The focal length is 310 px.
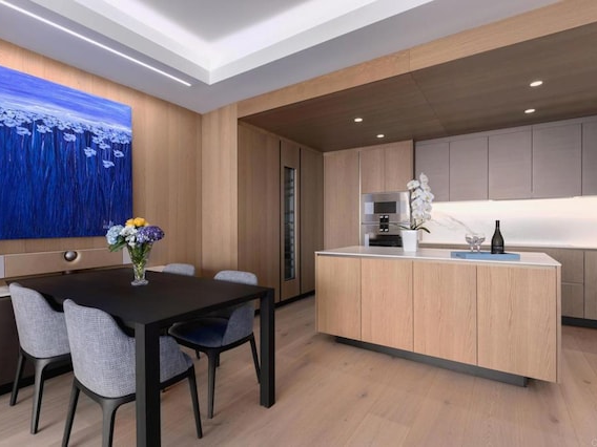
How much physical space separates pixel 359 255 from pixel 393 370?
99 centimetres

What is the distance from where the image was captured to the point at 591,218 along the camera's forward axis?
3.97 meters

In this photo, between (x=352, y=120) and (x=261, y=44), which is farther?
(x=352, y=120)

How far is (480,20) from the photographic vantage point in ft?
7.42

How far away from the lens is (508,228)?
173 inches

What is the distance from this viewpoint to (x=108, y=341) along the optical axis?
1.37 meters

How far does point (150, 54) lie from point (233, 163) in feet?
4.63

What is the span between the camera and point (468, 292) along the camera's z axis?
2.44 m

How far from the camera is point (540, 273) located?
2200mm

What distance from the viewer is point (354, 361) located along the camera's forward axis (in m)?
2.74

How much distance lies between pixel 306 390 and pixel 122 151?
9.46 feet

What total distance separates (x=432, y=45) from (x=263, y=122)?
6.63ft

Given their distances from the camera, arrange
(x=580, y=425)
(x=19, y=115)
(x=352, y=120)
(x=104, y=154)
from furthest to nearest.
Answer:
(x=352, y=120) → (x=104, y=154) → (x=19, y=115) → (x=580, y=425)

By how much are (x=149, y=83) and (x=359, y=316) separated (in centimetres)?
317

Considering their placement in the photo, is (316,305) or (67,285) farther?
(316,305)

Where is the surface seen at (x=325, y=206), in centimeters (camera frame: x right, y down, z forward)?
(45, -30, 539)

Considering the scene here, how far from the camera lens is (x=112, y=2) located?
2428 mm

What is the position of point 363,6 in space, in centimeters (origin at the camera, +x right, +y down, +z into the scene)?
(47, -161, 233)

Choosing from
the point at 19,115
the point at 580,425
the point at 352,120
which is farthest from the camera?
the point at 352,120

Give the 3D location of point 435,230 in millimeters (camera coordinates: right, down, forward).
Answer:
(2102, 104, 4877)

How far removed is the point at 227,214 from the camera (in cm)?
384

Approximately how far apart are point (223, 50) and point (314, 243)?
309 cm
